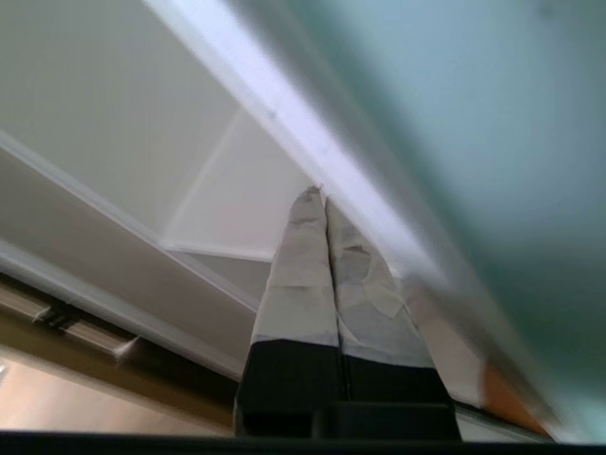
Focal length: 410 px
Query: If you stretched a string from the point at [109, 239] straight to the point at [9, 179], how long would it be? I need it in cm. Tell me briefly.
Result: Just about 15.1 centimetres.
Query: Find which of the point at [144, 388] and the point at [9, 179] lies farther from the camera. Answer in a sentence.
Result: That would be the point at [144, 388].
Query: How far does the point at [105, 192] lie from the point of view of this shot? I need it in cm. Tell me briefly.
Result: About 56.8 centimetres.
Query: Is the point at [148, 291] set back farther from the camera than the point at [120, 417]?
Result: Nope.
Query: Determine the distance from the point at [120, 417] to the point at [144, 388]. I need it in cm. Tell me briefly.
Result: roughly 69.4 centimetres
Query: Give the 3D distance separating the point at [105, 192] and the point at [148, 291]. I need it in cm. Tell me briefly.
Result: Roughly 17.0 centimetres.
